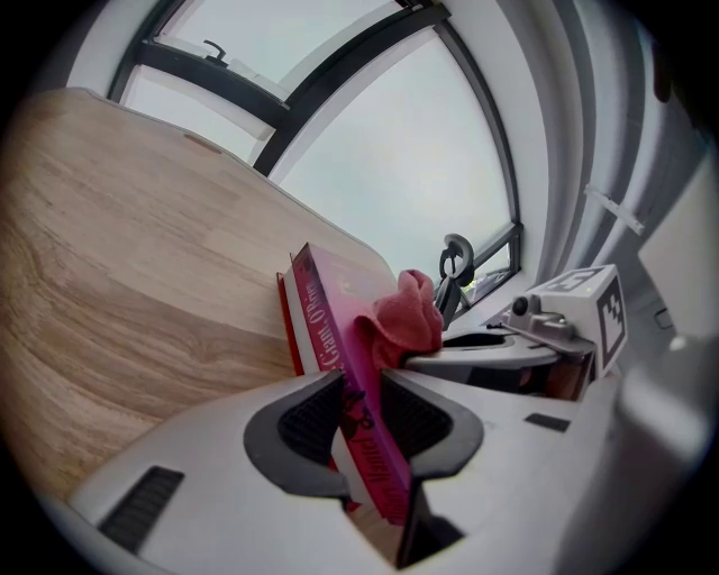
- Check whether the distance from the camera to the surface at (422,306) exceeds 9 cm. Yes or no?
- yes
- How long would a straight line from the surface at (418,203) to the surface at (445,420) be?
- 110.6 cm
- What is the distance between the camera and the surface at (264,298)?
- 16.3 cm
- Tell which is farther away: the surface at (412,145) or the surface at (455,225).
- the surface at (455,225)
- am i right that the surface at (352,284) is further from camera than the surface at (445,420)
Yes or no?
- yes
